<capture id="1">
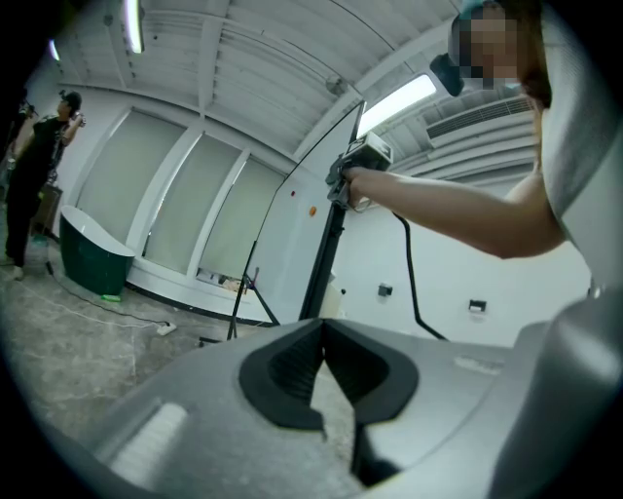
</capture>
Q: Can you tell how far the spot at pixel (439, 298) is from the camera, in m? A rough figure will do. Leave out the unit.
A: 1.2
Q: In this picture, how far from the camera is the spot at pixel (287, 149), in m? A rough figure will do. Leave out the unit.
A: 1.9
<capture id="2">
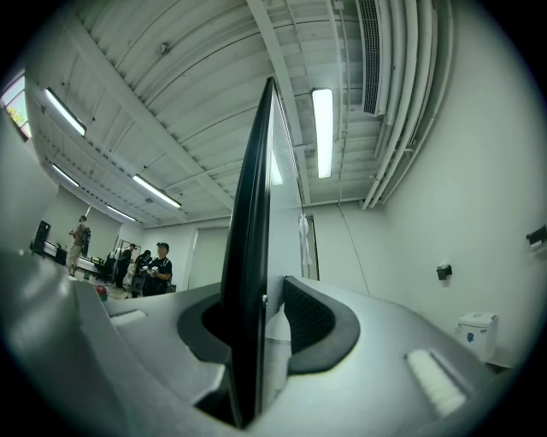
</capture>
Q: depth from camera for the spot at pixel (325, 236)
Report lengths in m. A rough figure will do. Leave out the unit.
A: 2.2
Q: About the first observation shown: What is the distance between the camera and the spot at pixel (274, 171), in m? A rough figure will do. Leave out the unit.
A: 2.1
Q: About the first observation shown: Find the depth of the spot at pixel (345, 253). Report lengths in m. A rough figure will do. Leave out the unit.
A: 2.5
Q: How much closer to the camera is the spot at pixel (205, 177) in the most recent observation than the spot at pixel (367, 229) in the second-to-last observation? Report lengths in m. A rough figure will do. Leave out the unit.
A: 0.4
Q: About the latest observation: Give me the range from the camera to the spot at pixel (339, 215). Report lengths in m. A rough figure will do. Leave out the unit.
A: 2.3
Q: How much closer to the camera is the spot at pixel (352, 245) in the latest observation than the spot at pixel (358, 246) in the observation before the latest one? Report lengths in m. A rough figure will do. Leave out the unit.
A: 0.4
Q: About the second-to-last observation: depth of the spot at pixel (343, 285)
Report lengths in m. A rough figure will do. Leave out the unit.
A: 2.3
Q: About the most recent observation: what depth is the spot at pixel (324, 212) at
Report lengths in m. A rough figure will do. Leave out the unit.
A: 2.4
